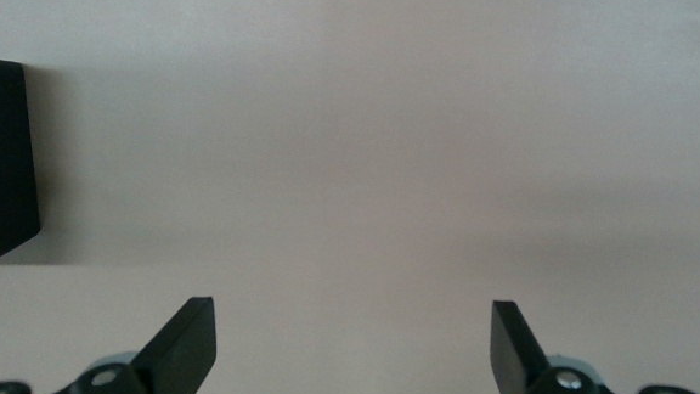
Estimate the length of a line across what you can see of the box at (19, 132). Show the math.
Physical size ≈ 21.9 cm
Edges: (19, 63), (19, 246)
Apparent size = 246 - 63 = 183 px
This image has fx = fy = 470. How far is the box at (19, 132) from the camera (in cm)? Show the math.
Distance from the camera = focal length · physical size / apparent size = 470 · 21.9 / 183 = 56.2 cm
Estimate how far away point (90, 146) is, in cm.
58.8
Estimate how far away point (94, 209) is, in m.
0.598
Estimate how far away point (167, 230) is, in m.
0.603
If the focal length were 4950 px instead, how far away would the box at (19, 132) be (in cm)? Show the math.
Distance from the camera = focal length · physical size / apparent size = 4950 · 21.9 / 183 = 592.4 cm
